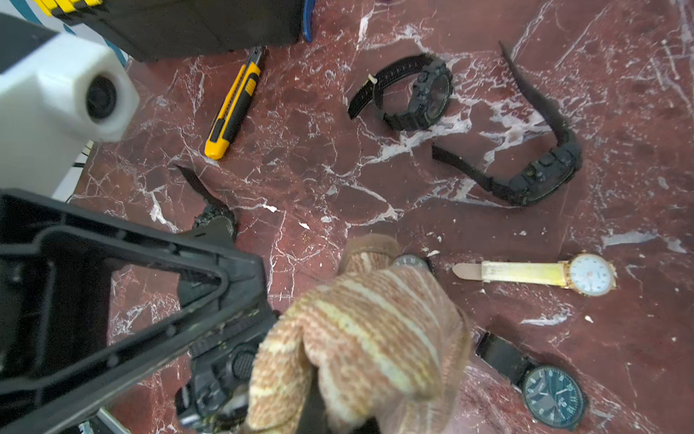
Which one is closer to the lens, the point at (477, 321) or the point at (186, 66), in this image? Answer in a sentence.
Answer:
That would be the point at (477, 321).
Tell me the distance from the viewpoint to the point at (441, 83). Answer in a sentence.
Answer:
It's 11 inches away.
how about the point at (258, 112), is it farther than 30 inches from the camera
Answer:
No
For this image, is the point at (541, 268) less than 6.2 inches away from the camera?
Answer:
No
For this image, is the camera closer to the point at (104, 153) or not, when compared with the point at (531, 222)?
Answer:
No
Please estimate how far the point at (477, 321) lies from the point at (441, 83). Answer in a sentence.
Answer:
It comes to 8 inches.
